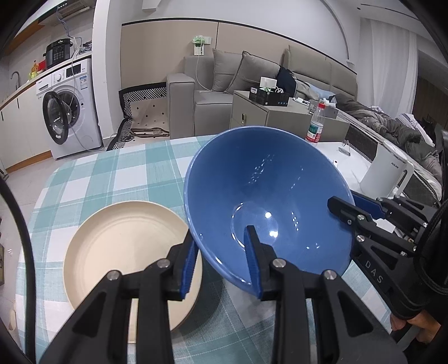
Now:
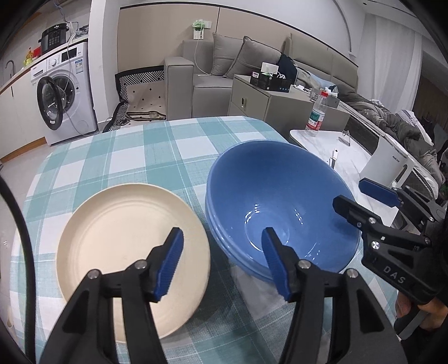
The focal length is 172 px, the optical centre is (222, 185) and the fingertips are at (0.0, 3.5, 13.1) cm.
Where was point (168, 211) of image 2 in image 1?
[167, 227]
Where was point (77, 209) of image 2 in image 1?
[84, 222]
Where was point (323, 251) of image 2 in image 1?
[314, 258]
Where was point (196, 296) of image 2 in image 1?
[189, 302]
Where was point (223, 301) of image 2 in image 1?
[216, 309]
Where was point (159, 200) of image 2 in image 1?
[159, 217]
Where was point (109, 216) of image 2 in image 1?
[113, 230]
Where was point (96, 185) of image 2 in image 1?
[101, 201]
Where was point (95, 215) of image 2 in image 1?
[101, 228]
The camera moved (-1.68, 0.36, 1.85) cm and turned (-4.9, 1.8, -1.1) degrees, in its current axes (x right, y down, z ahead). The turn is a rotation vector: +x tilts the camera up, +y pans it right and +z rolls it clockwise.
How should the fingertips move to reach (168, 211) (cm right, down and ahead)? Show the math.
Same point in image 1: (167, 227)
Lens distortion: small
Without the rotation = (167, 227) rotated by (4.9, -1.8, 1.1) degrees = (161, 211)
Parallax in x = 161 - 168 = -7 px, too small to triangulate
Depth ~ 21.5 cm
Right of the camera ~ -7.1 cm
Down from the camera ~ 3.3 cm
Offset = (right, down, depth) - fingertips = (-7.1, 3.3, 21.5) - (0.0, 3.5, 13.1) = (-7.1, -0.2, 8.4) cm
Between the fingers? no
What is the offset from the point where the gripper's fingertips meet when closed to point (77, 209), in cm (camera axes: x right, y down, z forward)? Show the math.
Same point in image 1: (84, 222)
Lens distortion: too large to triangulate
Depth ~ 17.3 cm
Right of the camera ~ -19.9 cm
Down from the camera ~ 3.2 cm
Offset = (right, down, depth) - fingertips = (-19.9, 3.2, 17.3) - (0.0, 3.5, 13.1) = (-19.9, -0.3, 4.2) cm
Between the fingers? no
